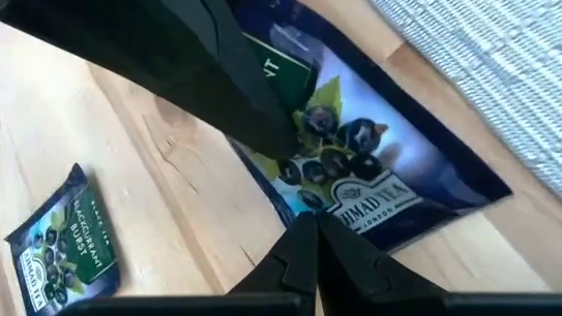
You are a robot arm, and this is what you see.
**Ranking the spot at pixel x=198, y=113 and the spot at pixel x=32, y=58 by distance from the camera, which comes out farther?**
The spot at pixel x=32, y=58.

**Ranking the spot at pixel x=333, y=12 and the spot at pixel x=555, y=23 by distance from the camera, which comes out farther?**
The spot at pixel x=333, y=12.

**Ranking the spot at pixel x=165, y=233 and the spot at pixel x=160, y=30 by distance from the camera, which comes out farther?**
The spot at pixel x=165, y=233.

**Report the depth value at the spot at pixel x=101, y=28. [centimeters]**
Its depth is about 6.6 cm.

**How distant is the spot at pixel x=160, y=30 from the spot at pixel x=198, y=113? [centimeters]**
The distance is about 2.6 cm.

